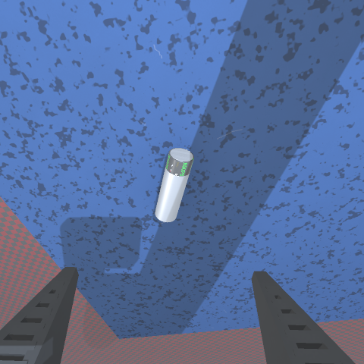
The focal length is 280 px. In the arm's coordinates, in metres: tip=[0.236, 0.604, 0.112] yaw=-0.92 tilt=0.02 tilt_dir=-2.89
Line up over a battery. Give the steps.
Battery: pixel (173, 183)
Spot straight below the gripper: (167, 112)
Offset right in the picture ~ 0.006 m
Offset up in the picture ~ -0.053 m
Picture right, in the arm's axes = (cos(yaw), sin(yaw)) = (cos(-0.92), sin(-0.92)) = (0.606, -0.796)
Picture up, in the arm's axes = (-sin(yaw), cos(yaw)) = (0.796, 0.606)
Move = offset right * picture right + offset up * picture up = 0.006 * (0.606, -0.796) + (-0.053) * (0.796, 0.606) = (-0.039, -0.037) m
Target = tip + move = (0.236, 0.604) + (-0.039, -0.037) = (0.197, 0.567) m
Distance to move = sqrt((-0.039)**2 + (-0.037)**2) = 0.054 m
Lined up to begin with (within 0.02 m)? 0.054 >= 0.02, so no
